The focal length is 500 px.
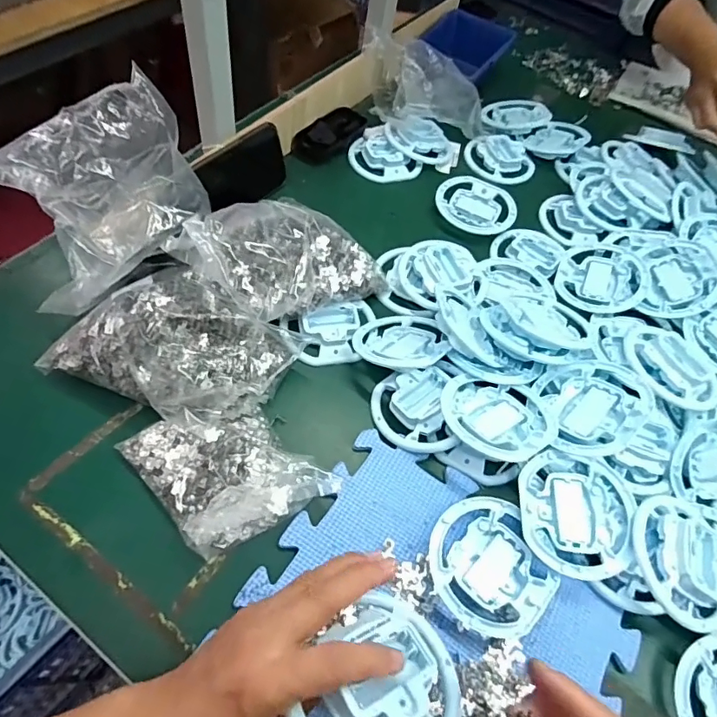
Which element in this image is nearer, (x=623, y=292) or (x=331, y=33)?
(x=623, y=292)

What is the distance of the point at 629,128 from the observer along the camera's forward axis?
82.9 cm

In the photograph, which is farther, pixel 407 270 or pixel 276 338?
pixel 407 270

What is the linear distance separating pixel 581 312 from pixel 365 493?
32.5 cm

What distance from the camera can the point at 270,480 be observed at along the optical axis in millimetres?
434

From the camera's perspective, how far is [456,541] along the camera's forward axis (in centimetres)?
41.7

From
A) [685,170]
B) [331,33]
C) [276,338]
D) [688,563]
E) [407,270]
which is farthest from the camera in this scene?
[331,33]

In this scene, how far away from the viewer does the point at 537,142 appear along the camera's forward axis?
75.5 cm

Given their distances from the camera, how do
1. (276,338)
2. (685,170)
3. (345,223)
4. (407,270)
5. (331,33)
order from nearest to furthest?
1. (276,338)
2. (407,270)
3. (345,223)
4. (685,170)
5. (331,33)

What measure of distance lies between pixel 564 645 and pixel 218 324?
40.7 cm

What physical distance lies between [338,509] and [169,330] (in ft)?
0.729

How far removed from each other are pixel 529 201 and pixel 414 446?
1.408 ft

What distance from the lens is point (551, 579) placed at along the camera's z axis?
15.71 inches

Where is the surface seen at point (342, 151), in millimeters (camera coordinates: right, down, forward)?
(-22, -288, 689)

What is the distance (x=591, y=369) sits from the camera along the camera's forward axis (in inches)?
19.01

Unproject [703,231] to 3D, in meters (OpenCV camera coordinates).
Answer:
(0.436, -0.161, 0.626)

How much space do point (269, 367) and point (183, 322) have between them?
8.9 centimetres

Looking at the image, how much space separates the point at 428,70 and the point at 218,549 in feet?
2.142

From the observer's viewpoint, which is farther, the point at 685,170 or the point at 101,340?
the point at 685,170

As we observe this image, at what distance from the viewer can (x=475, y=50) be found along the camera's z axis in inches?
32.71

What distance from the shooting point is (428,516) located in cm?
43.7

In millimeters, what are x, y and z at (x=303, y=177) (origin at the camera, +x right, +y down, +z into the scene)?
(-74, -243, 666)

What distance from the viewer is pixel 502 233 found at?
638mm
